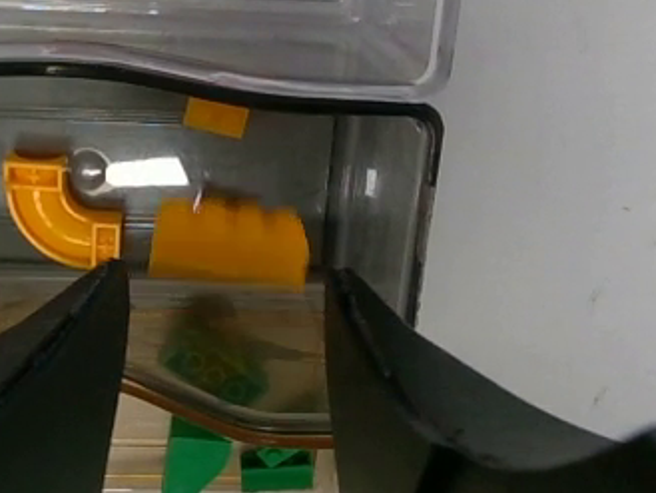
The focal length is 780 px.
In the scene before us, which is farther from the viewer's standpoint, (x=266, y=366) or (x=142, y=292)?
(x=142, y=292)

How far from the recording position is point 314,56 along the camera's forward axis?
19.8 cm

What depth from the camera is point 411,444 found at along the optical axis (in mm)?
74

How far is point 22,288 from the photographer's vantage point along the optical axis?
0.224m

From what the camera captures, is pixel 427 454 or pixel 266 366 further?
pixel 266 366

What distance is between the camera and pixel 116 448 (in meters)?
0.258

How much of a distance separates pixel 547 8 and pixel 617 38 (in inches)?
0.89

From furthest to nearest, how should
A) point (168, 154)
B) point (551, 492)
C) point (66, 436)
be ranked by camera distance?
point (168, 154), point (66, 436), point (551, 492)

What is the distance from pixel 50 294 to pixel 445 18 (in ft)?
0.462

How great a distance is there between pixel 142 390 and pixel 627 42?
161 millimetres

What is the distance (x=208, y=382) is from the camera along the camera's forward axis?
0.646 feet

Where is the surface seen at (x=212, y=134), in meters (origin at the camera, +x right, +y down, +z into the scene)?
(-0.032, -0.031, 0.215)

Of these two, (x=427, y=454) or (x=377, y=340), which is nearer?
(x=427, y=454)

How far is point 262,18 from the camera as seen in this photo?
0.663 feet

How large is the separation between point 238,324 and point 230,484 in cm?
7.3

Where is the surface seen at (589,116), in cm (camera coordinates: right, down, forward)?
(7.5, -3.8, 23.0)

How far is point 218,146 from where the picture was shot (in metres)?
0.216

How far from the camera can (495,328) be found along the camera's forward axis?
0.846 feet

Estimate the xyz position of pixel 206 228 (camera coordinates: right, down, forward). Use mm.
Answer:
(-26, -4, 167)

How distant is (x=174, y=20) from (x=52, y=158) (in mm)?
51

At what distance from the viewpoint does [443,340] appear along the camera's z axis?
258 mm

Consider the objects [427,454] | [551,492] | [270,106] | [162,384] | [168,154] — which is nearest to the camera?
[551,492]

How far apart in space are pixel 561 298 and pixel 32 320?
18.7 centimetres
